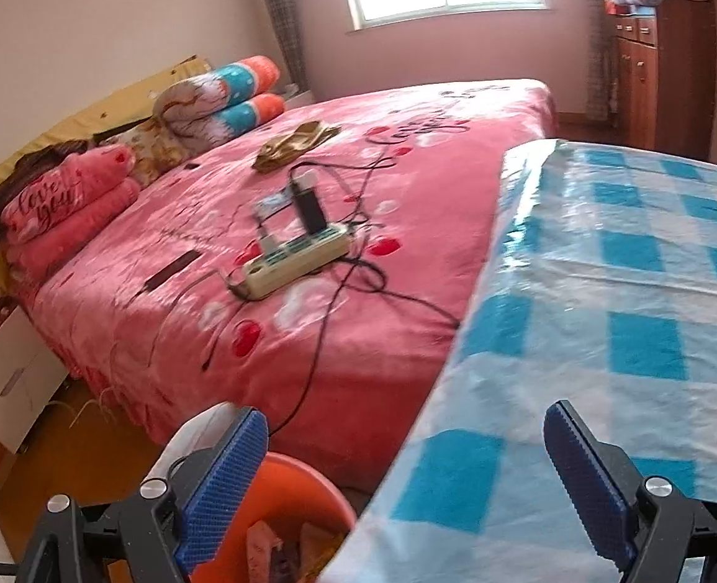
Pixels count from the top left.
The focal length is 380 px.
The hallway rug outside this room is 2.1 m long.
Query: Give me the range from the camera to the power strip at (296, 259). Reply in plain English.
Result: The camera is 1.8ft from the power strip at (296, 259).
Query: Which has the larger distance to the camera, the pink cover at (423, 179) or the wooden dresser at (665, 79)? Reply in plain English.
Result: The wooden dresser sits farther back.
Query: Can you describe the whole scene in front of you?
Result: I'm in a bedroom with a large bed under a pink patterned cover, with folded bedding along its far left side and cables lying on it. A blue and white checked cloth covers a surface on the right, and an orange container sits below my open gripper. At the back there is a bright window, with a wooden cabinet to its right.
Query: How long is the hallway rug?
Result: 2.1 m
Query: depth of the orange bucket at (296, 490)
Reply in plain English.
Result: 1.0ft, roughly.
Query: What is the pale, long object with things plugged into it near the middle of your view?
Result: It is a power strip.
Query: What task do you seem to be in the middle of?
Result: The task isn't clear, as my gripper is open and empty near a checked cloth in a bedroom.
